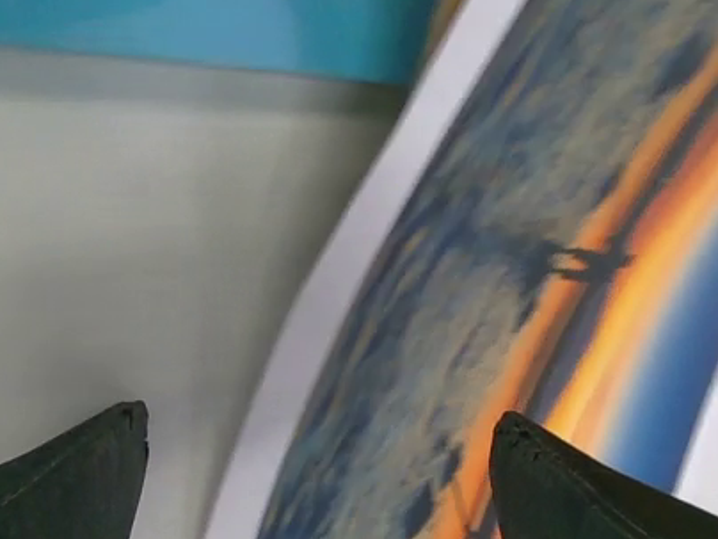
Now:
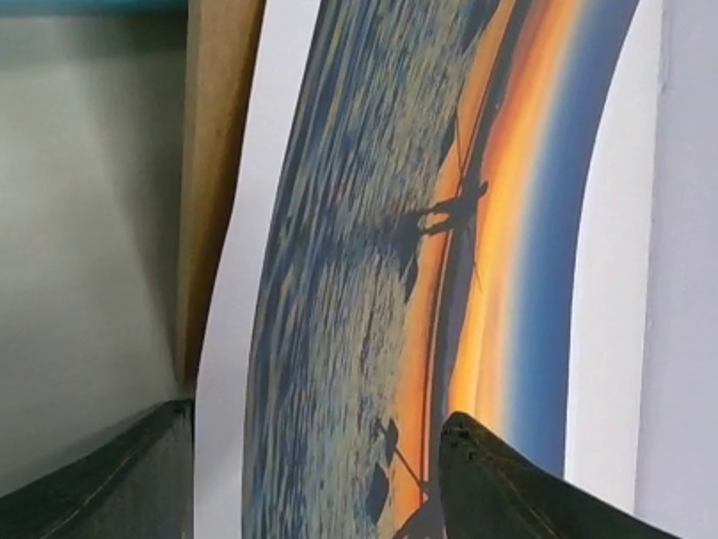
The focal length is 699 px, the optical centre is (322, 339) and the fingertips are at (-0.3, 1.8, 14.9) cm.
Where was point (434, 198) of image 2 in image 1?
[576, 241]
